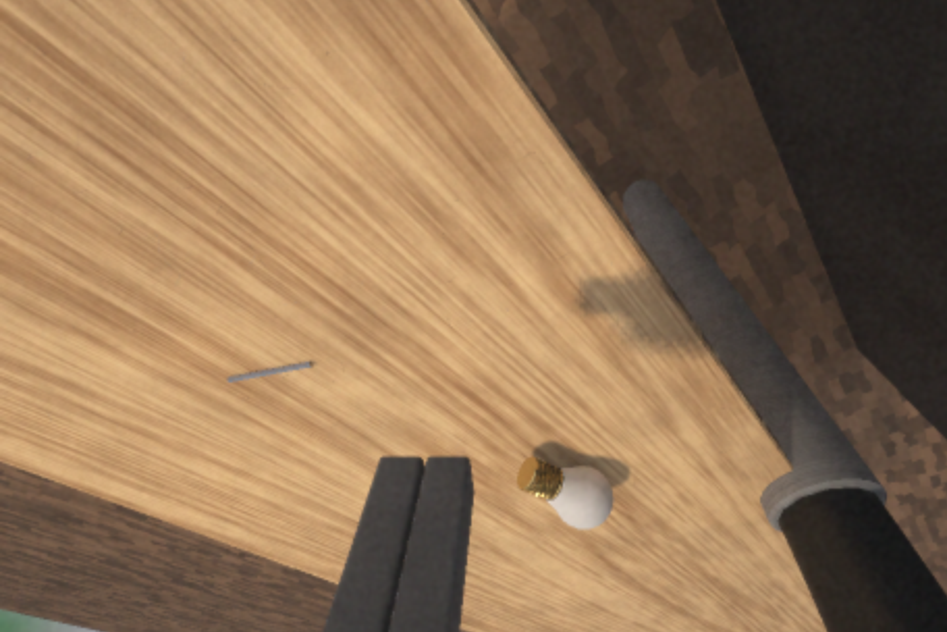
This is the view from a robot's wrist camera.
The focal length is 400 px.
Q: Gripper pointing at pixel (630, 317) with under 0.05 m of offset from its axis? Answer yes or no.
A: no
Q: Fingertips to the bulb seen at (570, 491), what's the distance in metres?
A: 0.187 m
Q: Can you confirm the driver bit seen at (271, 371) lies to the right of the end effector? Answer yes or no.
A: no
Q: How far is it from the fingertips to pixel (680, 448) in metres?
A: 0.240 m
